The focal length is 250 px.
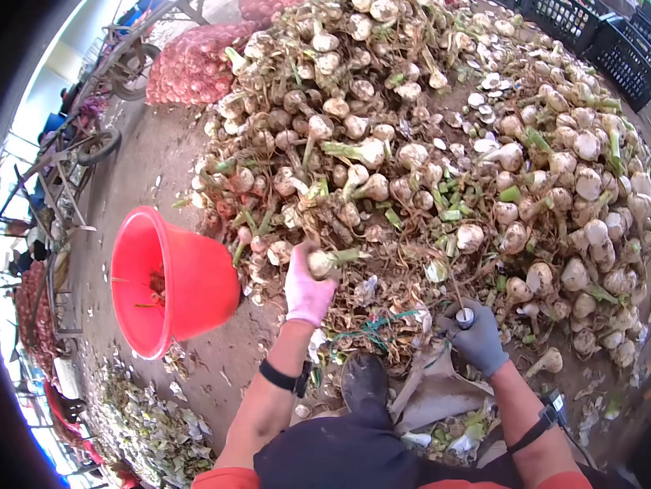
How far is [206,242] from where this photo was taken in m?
0.53

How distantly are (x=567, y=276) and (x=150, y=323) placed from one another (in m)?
0.95

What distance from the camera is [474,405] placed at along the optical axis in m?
0.36

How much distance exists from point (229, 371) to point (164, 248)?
41.5 cm

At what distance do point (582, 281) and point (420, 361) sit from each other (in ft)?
1.14

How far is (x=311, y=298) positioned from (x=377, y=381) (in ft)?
0.78

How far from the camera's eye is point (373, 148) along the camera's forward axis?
46.4cm

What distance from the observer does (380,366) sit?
1.480 ft

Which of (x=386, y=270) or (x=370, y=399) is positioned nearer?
(x=370, y=399)

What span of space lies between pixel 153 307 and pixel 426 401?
2.224 feet

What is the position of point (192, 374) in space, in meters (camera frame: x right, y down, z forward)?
(-0.453, 0.419, 0.657)

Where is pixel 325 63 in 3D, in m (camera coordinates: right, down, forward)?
(-0.013, -0.357, 0.403)

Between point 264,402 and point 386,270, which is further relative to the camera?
point 386,270

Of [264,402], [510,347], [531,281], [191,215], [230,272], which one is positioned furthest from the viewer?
[191,215]

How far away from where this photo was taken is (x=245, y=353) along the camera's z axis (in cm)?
58.1

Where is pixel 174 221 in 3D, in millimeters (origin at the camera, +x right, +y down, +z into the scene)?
(-523, -75, 743)

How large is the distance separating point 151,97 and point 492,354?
5.167ft

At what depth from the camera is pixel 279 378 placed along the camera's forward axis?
0.31 meters

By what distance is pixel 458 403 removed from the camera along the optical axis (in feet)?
1.22

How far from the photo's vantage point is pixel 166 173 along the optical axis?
81.2 centimetres

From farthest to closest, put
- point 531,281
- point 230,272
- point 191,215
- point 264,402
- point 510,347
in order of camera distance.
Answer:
point 191,215 > point 230,272 > point 510,347 > point 531,281 > point 264,402

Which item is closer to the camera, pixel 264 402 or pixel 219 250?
pixel 264 402

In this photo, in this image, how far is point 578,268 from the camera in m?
0.26
